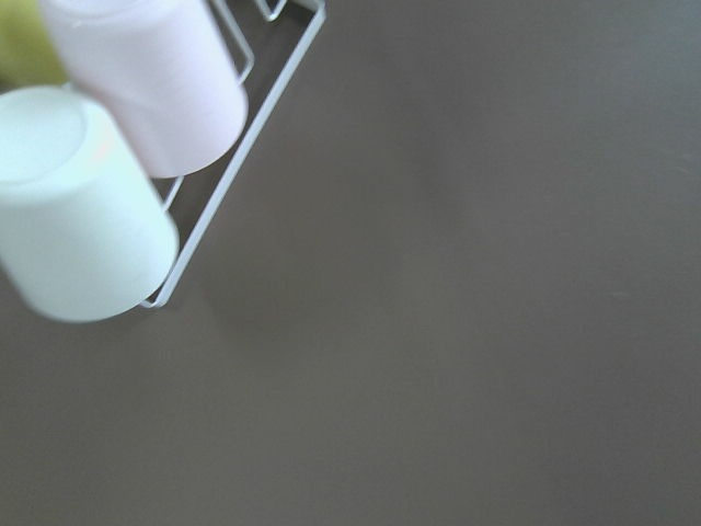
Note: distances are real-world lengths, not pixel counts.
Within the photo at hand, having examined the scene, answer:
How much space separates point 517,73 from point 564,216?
96mm

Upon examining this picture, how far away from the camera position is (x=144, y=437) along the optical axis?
328 millimetres

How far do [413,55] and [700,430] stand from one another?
292 mm

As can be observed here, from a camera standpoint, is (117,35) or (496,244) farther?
(496,244)

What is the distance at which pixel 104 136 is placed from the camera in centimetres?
18.5

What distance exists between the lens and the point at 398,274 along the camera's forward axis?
1.062 feet

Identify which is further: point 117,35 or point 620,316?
point 620,316

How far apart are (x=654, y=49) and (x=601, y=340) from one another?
7.33 inches

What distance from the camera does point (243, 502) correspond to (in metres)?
0.321

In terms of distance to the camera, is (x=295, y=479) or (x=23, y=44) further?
(x=295, y=479)

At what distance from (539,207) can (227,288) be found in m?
0.205

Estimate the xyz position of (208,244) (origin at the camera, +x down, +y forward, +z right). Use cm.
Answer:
(-1.4, 33.3, -9.3)

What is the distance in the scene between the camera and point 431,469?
315 mm

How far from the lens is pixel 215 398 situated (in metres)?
0.327

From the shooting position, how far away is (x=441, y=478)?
31.4 centimetres

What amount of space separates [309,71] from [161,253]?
0.570ft

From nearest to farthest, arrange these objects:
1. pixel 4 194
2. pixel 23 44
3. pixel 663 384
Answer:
pixel 4 194
pixel 23 44
pixel 663 384

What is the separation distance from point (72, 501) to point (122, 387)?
0.080 m

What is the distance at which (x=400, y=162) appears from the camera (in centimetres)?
32.8

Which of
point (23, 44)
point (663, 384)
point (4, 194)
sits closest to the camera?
point (4, 194)

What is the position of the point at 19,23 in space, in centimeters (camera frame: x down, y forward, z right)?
(-12.5, 26.1, -17.1)

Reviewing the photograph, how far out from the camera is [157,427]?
328 millimetres

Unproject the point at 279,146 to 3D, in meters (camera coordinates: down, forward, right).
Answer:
(-0.078, 0.333, -0.047)
